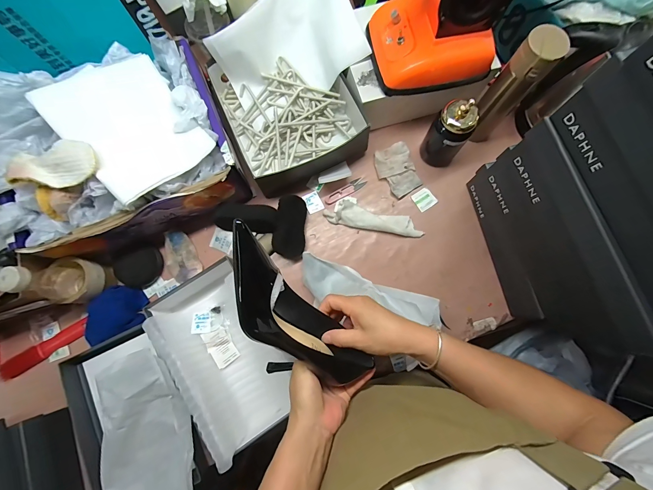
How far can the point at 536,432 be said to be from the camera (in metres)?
0.24

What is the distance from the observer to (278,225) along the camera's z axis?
0.59 meters

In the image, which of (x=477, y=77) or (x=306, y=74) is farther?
(x=306, y=74)

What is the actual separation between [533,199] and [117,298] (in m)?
0.78

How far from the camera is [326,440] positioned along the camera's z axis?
327 millimetres

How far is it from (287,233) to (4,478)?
0.58 m

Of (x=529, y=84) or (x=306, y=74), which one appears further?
(x=306, y=74)

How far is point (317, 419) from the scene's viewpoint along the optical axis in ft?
1.08

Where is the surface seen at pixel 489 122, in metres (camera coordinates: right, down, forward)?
(0.346, -0.260, 0.625)

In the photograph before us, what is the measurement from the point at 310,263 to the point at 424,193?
296 millimetres

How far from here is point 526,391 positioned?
12.38 inches

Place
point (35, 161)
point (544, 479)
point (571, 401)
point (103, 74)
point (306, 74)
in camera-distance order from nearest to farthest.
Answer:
point (544, 479) → point (571, 401) → point (35, 161) → point (103, 74) → point (306, 74)

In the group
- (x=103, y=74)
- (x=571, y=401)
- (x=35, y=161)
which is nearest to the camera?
(x=571, y=401)

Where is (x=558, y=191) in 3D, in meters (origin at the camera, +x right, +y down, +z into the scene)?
(0.297, -0.069, 0.376)

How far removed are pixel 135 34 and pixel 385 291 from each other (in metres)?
0.65

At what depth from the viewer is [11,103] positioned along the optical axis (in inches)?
20.46

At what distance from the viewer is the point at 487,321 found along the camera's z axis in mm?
596

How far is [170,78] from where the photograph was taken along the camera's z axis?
0.57 meters

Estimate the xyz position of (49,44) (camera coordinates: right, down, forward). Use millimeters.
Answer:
(-460, -333, 487)

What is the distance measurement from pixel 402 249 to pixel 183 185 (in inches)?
17.51

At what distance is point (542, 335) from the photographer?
65.6 centimetres

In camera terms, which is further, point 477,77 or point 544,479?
point 477,77

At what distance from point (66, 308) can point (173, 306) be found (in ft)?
0.83
